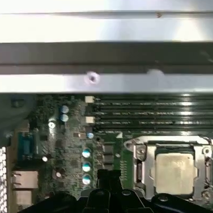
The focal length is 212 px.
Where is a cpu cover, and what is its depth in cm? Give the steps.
Position in the image: (144, 165)
Opposite edges: (134, 170), (211, 170)
Apparent span = 211 - 134 = 77 px
True span: about 8.0 cm
Depth = focal length * true span / apparent span = 212 * 8.0 / 77 = 22.0 cm
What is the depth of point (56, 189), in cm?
22.8
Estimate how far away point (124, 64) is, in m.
0.08
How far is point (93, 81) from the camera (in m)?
0.08
